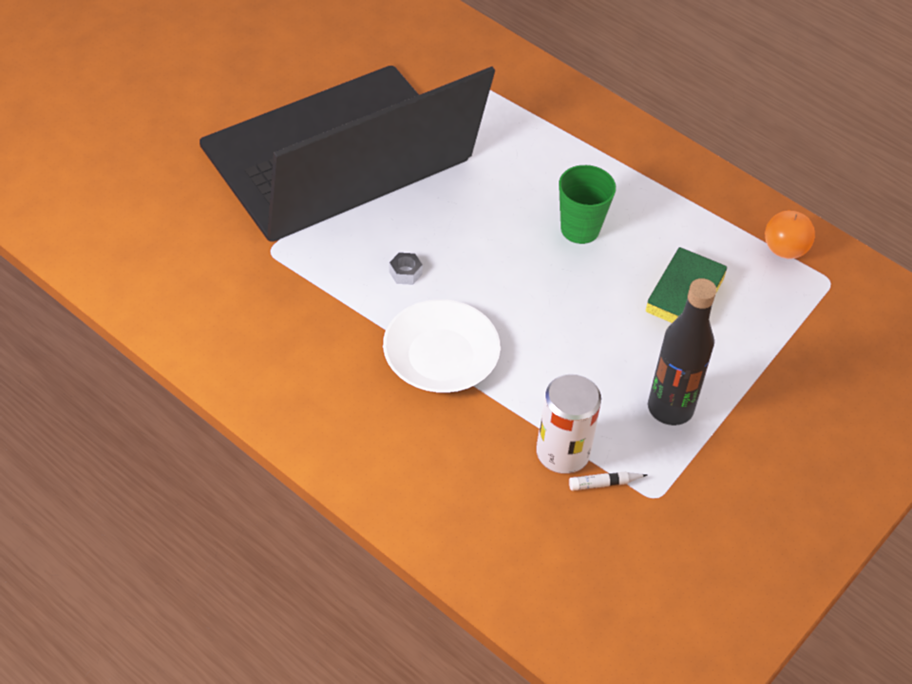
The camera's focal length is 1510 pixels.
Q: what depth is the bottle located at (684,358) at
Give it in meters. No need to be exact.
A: 1.8
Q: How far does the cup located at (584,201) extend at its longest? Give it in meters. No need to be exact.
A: 0.1
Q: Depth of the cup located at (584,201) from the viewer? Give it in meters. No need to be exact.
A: 2.1
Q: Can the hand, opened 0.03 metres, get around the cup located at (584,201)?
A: no
